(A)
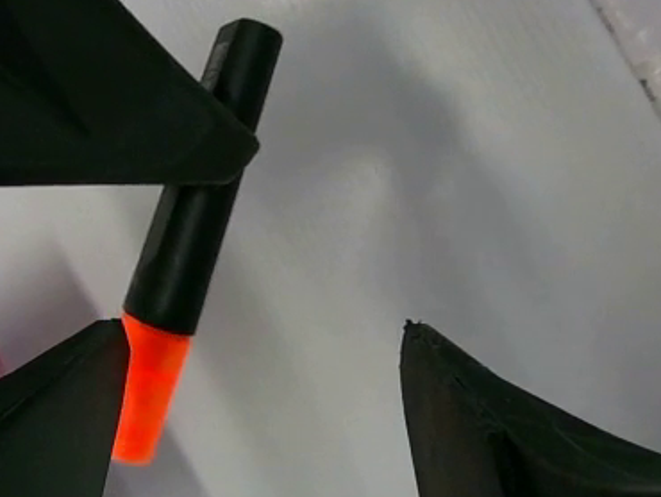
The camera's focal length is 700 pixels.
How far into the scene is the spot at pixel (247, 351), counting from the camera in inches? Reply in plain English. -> It's about 15.1 inches away.
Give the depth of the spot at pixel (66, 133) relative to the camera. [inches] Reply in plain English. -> The camera is 5.5 inches from the spot at pixel (66, 133).
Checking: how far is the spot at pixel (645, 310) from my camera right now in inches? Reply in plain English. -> The spot at pixel (645, 310) sits about 13.0 inches away.
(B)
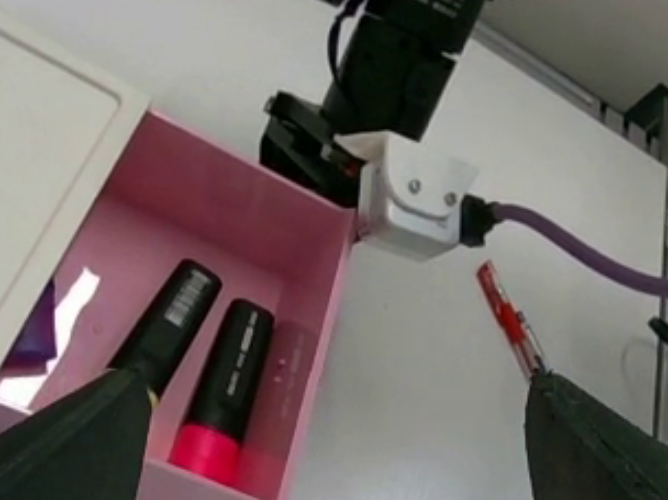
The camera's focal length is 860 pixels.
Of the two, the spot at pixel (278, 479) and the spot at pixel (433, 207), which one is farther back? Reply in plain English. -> Farther: the spot at pixel (433, 207)
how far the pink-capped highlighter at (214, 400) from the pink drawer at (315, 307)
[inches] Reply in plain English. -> Somewhere around 2.4 inches.
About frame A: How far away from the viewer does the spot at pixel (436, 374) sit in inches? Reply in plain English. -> It's about 4.7 inches away.
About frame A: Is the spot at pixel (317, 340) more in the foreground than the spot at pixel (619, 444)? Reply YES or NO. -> NO
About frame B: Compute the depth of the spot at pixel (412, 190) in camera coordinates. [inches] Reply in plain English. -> Roughly 14.9 inches from the viewpoint.
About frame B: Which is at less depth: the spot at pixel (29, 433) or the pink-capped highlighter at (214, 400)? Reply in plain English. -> It looks like the spot at pixel (29, 433) is nearer.
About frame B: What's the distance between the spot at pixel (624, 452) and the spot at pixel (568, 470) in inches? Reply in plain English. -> It comes to 0.7 inches.
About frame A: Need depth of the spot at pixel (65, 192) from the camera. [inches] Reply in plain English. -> Roughly 15.7 inches.
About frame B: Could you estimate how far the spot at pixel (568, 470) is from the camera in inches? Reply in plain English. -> Roughly 4.6 inches from the viewpoint.
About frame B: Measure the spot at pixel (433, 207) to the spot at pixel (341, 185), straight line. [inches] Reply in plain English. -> Somewhere around 2.5 inches.
